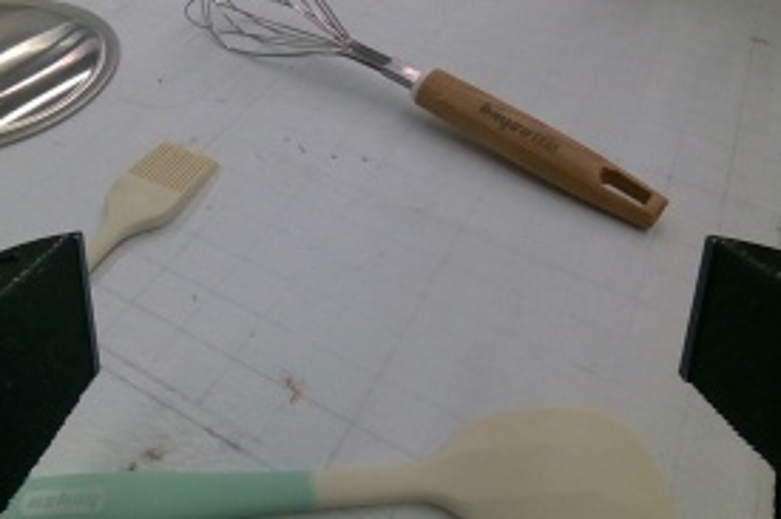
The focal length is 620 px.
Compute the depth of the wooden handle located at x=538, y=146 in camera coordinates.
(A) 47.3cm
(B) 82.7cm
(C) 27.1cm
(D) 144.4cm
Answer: (C)
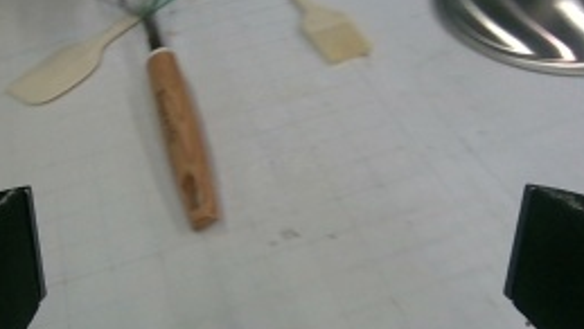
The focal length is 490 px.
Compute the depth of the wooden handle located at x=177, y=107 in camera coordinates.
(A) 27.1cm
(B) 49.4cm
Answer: (A)
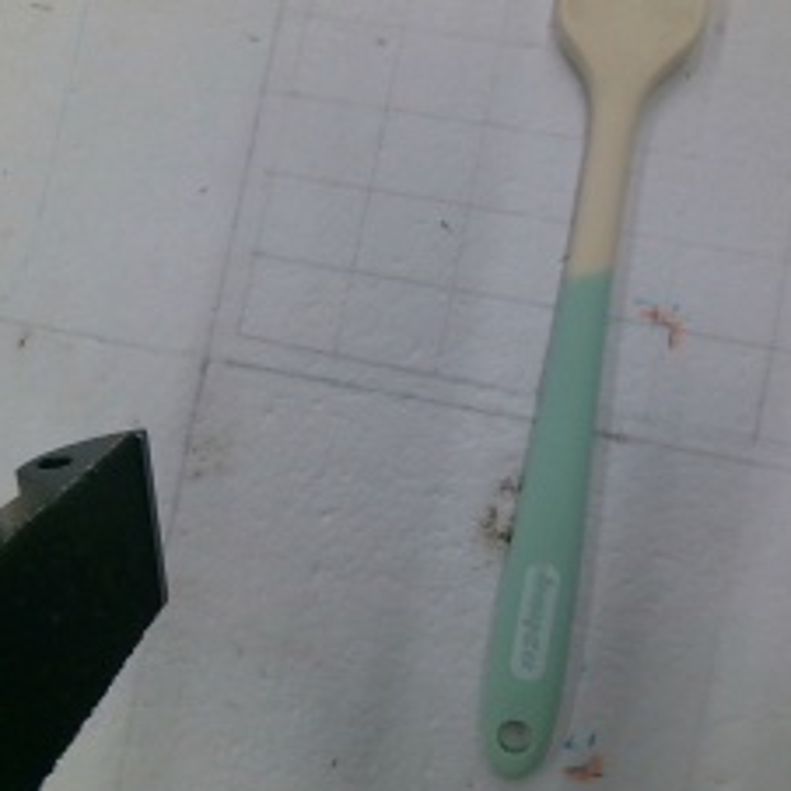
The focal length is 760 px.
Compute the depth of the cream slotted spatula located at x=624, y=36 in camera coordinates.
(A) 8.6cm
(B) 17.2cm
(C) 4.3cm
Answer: (B)
